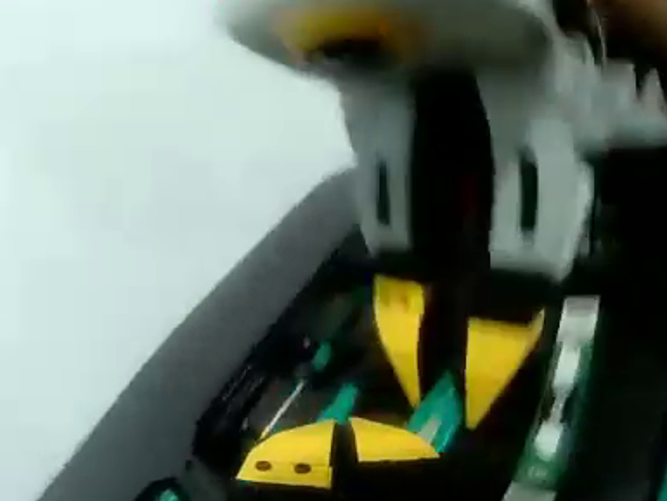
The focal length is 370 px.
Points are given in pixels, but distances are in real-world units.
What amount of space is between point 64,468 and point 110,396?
13.2 cm

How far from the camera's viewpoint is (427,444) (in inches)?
3.44

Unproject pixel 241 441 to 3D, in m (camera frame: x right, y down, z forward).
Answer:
(-0.049, 0.102, 0.174)

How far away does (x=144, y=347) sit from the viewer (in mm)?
417

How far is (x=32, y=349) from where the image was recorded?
31.7cm

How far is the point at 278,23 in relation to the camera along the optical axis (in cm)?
6.1

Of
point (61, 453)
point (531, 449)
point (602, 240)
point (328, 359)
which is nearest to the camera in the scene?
point (531, 449)

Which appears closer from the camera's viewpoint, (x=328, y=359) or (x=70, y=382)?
(x=328, y=359)

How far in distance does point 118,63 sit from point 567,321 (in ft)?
1.80

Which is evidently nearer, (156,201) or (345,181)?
(156,201)

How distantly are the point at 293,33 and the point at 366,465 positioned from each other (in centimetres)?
9.7

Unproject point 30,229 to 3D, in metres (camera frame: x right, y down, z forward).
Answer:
(-0.359, -0.027, 0.325)

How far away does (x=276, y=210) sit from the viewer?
557 millimetres

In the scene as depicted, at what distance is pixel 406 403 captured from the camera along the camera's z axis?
0.14 metres

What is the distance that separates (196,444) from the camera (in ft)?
0.60

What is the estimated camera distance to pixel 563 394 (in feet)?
0.32

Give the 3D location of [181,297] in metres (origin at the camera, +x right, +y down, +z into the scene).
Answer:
(-0.202, 0.061, 0.456)

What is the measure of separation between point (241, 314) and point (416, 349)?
0.25 meters

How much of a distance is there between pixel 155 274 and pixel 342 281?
300mm

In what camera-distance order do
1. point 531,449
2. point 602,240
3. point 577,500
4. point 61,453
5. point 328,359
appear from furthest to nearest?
point 61,453 → point 328,359 → point 602,240 → point 531,449 → point 577,500

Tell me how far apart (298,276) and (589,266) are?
9.76 inches

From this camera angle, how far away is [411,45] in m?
0.07

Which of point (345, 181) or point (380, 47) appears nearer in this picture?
point (380, 47)
